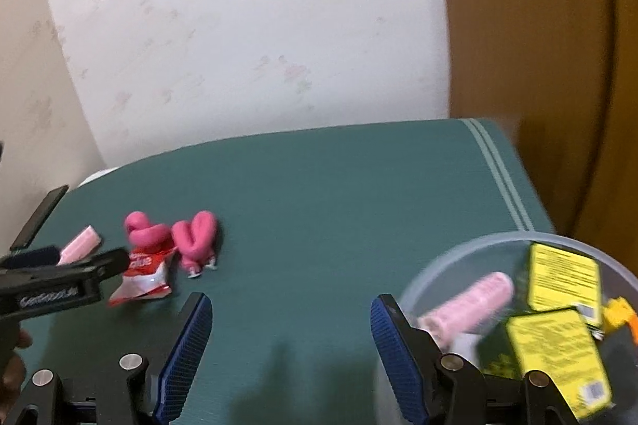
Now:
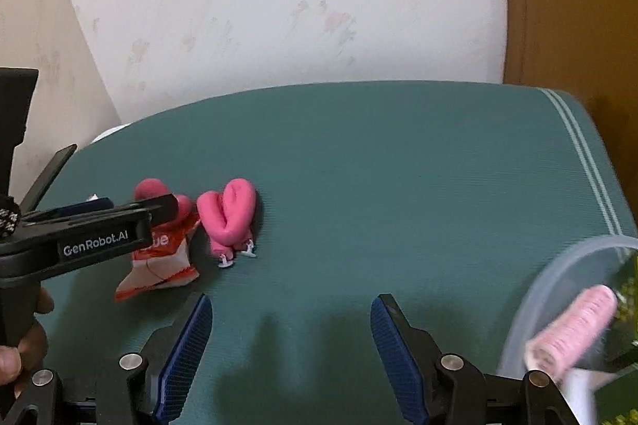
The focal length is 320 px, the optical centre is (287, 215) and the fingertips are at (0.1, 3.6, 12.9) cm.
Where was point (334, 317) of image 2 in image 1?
[287, 317]
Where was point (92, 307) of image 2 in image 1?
[83, 319]
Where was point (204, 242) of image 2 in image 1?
[178, 260]
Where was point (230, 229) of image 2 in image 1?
[195, 247]
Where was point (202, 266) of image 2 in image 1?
[177, 278]
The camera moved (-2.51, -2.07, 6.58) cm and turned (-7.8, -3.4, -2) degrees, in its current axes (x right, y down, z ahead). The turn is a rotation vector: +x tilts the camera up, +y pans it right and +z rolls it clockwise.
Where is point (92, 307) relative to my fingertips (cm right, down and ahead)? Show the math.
In image 1: (83, 319)
Lens distortion: too large to triangulate
Depth ≈ 22.0 cm
Right of the camera ≈ -16.1 cm
Down from the camera ≈ 7.5 cm
Offset = (right, down, depth) - fingertips = (-16.1, 7.5, 22.0) - (0.1, 3.6, 12.9) = (-16.2, 3.9, 9.1) cm
Would the fingertips close on that exact spot? no
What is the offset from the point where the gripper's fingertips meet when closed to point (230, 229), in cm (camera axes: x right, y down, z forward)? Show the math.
In image 1: (195, 247)
Lens distortion: too large to triangulate
Depth ≈ 21.1 cm
Right of the camera = (x - centre x) * depth / focal length = (230 - 287) * 21.1 / 320 = -3.8 cm
Down from the camera = (y - centre y) * depth / focal length = (229 - 215) * 21.1 / 320 = 0.9 cm
Offset = (right, down, depth) - fingertips = (-3.8, 0.9, 21.1) - (0.1, 3.6, 12.9) = (-3.9, -2.7, 8.2) cm
Would the fingertips close on that exact spot? no
